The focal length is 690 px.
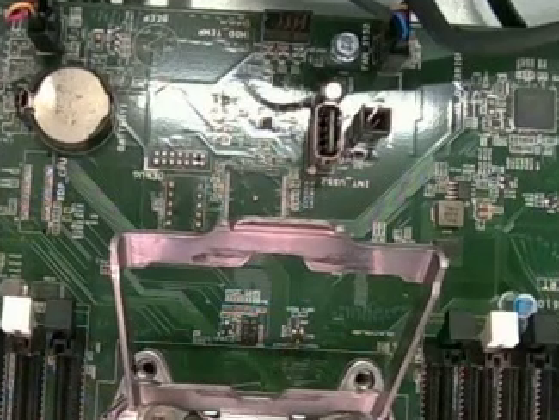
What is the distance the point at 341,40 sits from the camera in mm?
188

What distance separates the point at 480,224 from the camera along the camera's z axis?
0.607 feet

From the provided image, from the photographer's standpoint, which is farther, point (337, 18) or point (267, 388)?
point (337, 18)

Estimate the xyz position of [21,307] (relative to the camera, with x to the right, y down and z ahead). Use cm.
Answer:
(-5.9, 2.2, 15.2)

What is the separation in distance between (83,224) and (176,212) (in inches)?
0.95

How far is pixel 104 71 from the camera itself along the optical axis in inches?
7.15

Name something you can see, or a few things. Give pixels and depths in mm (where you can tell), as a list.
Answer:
- motherboard [198,135]: 181 mm
- load plate [274,247]

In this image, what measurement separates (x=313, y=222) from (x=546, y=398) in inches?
2.89

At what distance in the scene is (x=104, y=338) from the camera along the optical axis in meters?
0.170

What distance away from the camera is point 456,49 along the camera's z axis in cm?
17.8

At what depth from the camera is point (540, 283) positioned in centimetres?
18.4

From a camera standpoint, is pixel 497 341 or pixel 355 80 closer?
pixel 497 341

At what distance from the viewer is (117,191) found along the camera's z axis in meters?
0.177

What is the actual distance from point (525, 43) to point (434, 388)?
92mm

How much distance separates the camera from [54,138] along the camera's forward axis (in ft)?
0.562

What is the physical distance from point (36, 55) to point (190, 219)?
6.0 centimetres

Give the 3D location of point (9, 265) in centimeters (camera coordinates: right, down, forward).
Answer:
(-7.0, 1.4, 17.0)
